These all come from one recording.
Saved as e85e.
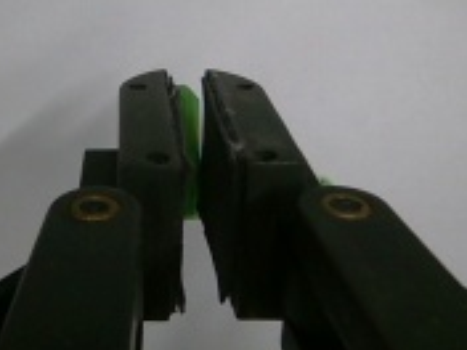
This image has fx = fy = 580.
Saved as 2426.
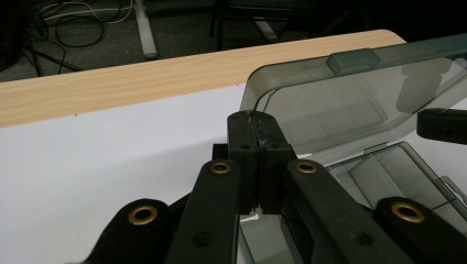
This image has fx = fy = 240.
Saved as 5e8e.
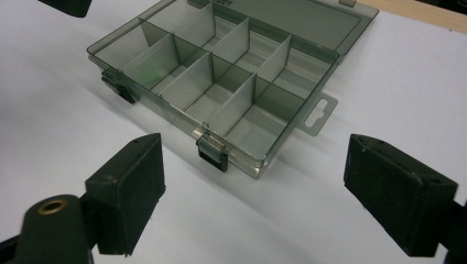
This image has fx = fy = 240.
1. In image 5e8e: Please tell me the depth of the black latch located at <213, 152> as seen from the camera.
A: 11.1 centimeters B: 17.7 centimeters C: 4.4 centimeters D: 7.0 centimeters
B
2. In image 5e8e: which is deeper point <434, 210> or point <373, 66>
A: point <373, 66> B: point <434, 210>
A
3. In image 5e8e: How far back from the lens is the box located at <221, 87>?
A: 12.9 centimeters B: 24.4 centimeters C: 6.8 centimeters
B
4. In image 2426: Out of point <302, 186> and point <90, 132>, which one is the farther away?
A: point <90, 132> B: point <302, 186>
A
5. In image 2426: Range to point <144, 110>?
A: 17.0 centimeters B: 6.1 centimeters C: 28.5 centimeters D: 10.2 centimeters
C
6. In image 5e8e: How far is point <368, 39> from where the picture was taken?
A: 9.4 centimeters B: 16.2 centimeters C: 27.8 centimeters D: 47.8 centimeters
C
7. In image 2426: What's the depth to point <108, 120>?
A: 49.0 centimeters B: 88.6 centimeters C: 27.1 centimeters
C
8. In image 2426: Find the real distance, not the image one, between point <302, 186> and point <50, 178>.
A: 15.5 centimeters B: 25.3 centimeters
B
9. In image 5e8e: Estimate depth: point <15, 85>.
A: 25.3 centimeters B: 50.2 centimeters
A
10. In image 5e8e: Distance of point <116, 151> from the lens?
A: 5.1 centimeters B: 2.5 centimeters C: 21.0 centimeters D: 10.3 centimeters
C
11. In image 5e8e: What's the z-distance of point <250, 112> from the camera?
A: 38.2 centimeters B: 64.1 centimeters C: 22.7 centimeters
C
